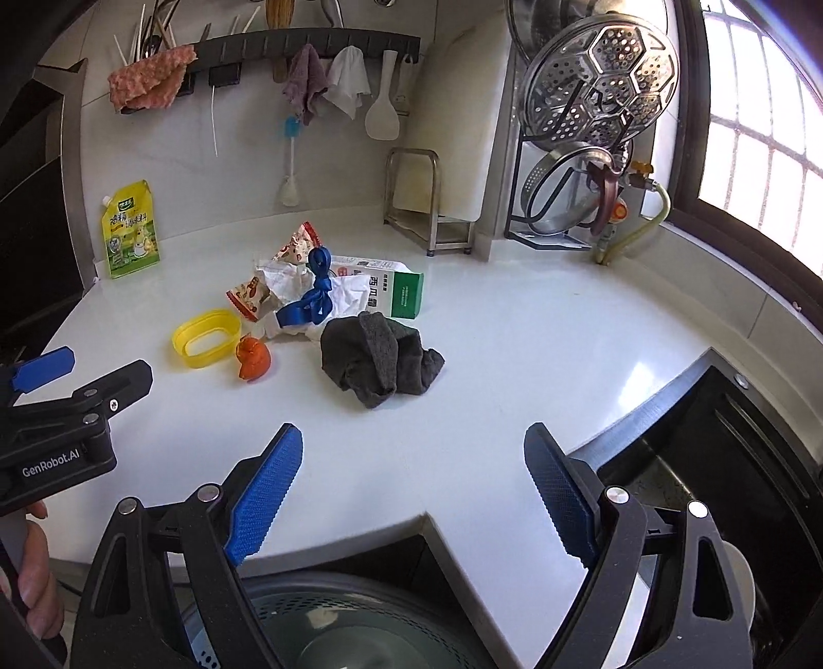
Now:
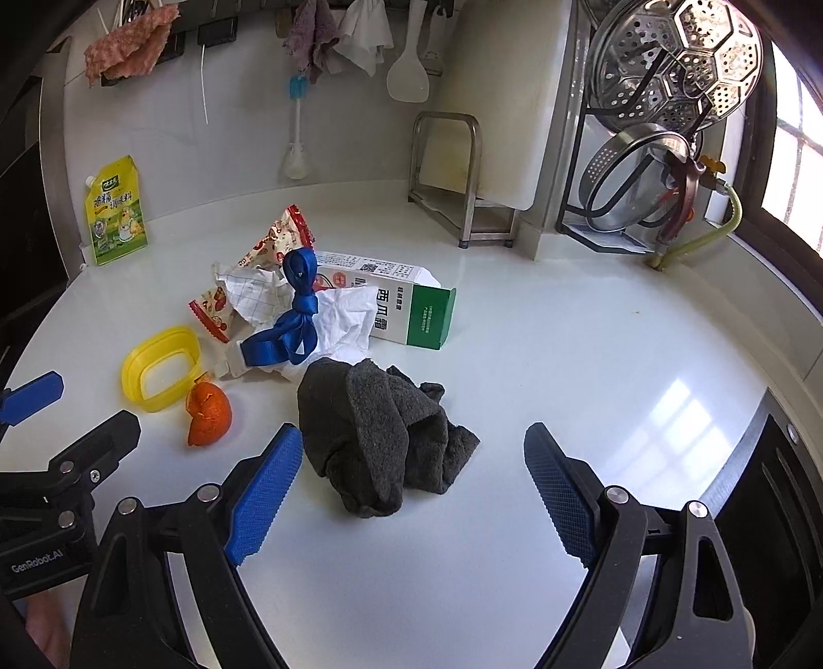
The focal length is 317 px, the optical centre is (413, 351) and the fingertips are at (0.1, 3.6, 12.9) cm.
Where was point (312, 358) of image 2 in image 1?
[328, 319]
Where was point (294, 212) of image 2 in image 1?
[307, 227]
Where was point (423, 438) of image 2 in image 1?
[406, 354]
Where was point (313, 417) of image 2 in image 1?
[332, 351]
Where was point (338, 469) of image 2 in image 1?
[353, 373]
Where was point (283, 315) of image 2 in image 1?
[307, 292]
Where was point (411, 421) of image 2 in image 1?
[399, 336]
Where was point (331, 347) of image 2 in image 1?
[339, 314]
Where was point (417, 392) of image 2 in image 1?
[402, 325]
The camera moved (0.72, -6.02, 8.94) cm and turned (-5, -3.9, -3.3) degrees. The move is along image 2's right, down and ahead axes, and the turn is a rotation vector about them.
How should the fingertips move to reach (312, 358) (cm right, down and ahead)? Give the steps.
Match in image 1: (328, 319)
Lens distortion: small
Corrected for the turn = (328, 319) rotated by (5, 3.9, 3.3) degrees = (353, 287)
Disparity in y = 287 − 358 = -71 px
Pixels from centre = 287 − 351 = -64 px
Depth = (focal length × move down − pixels from centre × move ahead) / disparity = (317 × (-6.02) − (-64) × 8.94) / (-71) = (-1908.34 − (-572.16)) / (-71) = -1336.18 / (-71) = 18.8 cm
Right of the camera ≈ -6.2 cm
Down from the camera ≈ 0.5 cm
From the fingertips = (right, down, depth) − fingertips = (-6.2, 0.5, 18.8) − (0.1, 3.6, 12.9) = (-6.3, -3.1, 5.9) cm
Between the fingers? no
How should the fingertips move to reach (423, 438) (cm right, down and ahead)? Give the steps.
Match in image 1: (406, 354)
Lens distortion: small
Corrected for the turn = (406, 354) rotated by (5, 3.9, 3.3) degrees = (428, 326)
Disparity in y = 326 − 438 = -112 px
Pixels from centre = 326 − 351 = -25 px
Depth = (focal length × move down − pixels from centre × move ahead) / disparity = (317 × (-6.02) − (-25) × 8.94) / (-112) = (-1908.34 − (-223.5)) / (-112) = -1684.84 / (-112) = 15.0 cm
Right of the camera = (x − centre x) × depth / focal length = (423 − 413) × 15.0 / 317 = 0.5 cm
Down from the camera = (y − centre y) × depth / focal length = (438 − 351) × 15.0 / 317 = 4.1 cm
From the fingertips = (right, down, depth) − fingertips = (0.5, 4.1, 15.0) − (0.1, 3.6, 12.9) = (0.4, 0.5, 2.1) cm
Between the fingers? no
